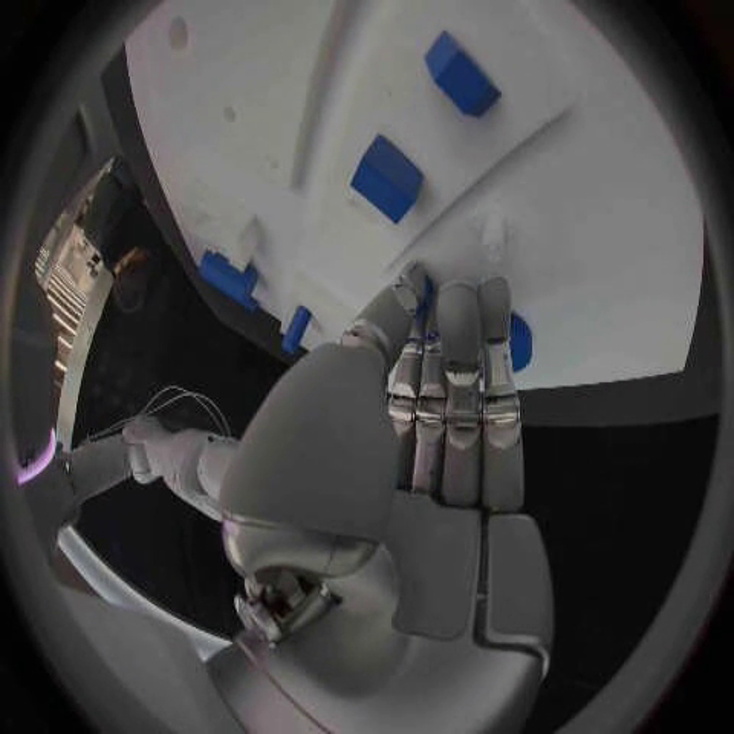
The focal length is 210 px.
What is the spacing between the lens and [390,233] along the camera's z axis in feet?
0.311

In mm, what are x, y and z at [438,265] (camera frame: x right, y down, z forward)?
(39, -47, 109)

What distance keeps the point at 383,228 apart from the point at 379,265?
0.079 feet

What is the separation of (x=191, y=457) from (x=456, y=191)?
41.1cm

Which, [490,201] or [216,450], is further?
[216,450]

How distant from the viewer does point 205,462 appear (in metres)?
0.236

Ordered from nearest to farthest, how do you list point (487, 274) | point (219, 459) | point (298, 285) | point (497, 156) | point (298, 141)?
point (497, 156) < point (298, 141) < point (487, 274) < point (298, 285) < point (219, 459)

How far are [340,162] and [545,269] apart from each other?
10.4 cm

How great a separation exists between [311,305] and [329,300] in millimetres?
21

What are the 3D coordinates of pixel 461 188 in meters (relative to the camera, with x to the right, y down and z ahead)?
(0.034, -0.054, 0.063)

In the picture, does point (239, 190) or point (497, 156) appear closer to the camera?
point (497, 156)

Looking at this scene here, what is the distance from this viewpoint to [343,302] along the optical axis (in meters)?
0.181

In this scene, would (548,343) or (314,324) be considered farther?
(314,324)

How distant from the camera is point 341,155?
2.69 inches

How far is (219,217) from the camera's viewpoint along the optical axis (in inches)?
4.68

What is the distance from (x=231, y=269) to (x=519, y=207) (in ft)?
0.763

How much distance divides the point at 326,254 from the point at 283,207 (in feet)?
0.131

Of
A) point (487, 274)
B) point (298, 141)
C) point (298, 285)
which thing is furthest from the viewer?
point (298, 285)

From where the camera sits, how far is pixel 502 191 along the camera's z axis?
62mm

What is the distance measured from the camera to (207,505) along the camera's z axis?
237 mm

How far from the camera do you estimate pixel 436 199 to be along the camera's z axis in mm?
71

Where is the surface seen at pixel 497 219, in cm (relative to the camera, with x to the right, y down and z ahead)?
(5.4, -5.0, 7.0)

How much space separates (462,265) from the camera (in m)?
0.101
